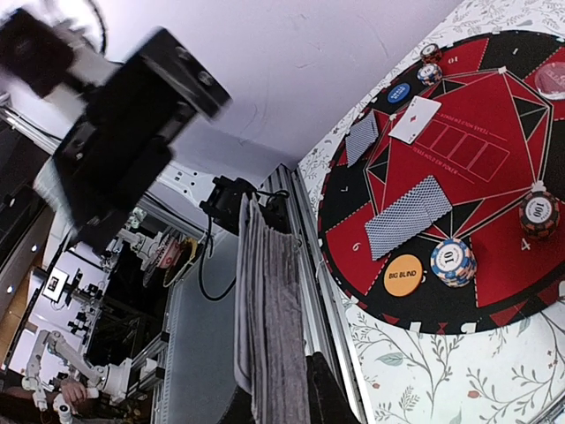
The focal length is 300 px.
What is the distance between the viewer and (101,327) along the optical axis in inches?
117.54

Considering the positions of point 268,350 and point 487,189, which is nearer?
point 268,350

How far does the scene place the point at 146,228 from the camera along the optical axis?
4.391ft

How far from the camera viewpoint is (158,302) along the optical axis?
11.713ft

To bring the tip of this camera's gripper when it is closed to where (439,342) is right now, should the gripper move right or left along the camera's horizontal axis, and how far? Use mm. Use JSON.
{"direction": "right", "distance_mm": 144}

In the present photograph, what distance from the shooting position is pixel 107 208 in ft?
0.529

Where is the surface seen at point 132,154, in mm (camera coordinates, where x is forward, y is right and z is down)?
(178, -99, -37)

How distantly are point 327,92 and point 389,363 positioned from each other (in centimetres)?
56.1

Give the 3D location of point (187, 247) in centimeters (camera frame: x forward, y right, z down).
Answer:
(93.1, -31.0, 12.0)

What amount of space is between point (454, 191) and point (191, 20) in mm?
574

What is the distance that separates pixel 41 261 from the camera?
3390mm

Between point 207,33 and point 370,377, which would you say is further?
point 207,33

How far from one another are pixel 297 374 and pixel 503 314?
237 mm

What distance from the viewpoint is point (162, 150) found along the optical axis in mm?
181

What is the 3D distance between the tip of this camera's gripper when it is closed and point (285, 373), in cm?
3.5

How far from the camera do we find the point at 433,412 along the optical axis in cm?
20.1

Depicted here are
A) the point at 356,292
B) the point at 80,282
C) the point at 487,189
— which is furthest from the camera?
the point at 80,282

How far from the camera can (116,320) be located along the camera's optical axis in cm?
318.4

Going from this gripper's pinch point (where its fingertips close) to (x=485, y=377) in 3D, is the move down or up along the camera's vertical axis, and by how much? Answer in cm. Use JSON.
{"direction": "down", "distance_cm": 8.7}

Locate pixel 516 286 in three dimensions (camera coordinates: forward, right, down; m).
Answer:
(0.202, 0.203, 0.066)

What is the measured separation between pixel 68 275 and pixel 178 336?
10.828 ft

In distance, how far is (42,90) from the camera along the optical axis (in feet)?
0.572

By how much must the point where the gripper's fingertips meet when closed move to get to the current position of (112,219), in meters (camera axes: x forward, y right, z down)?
(0.065, -0.102, -0.047)

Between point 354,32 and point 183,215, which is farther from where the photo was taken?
point 183,215

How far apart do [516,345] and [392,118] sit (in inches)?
15.52

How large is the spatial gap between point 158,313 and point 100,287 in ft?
2.711

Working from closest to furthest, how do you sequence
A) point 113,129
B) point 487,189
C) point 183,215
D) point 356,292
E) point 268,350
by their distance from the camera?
point 268,350
point 113,129
point 487,189
point 356,292
point 183,215
